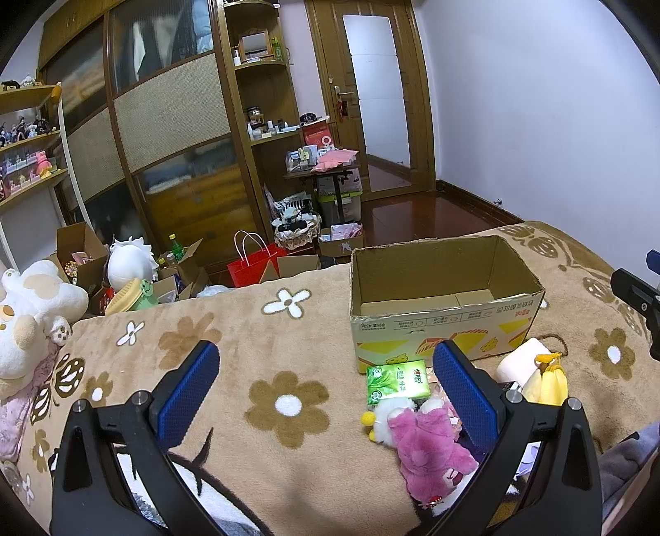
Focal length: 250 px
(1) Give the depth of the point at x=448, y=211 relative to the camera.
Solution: 1779 millimeters
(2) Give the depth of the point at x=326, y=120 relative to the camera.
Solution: 1544 millimeters
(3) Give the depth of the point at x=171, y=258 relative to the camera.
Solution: 1079 millimeters
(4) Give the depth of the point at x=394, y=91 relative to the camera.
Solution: 1653 millimeters
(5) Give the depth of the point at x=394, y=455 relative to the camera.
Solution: 218 millimeters
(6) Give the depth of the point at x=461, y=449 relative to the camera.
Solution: 160 millimeters
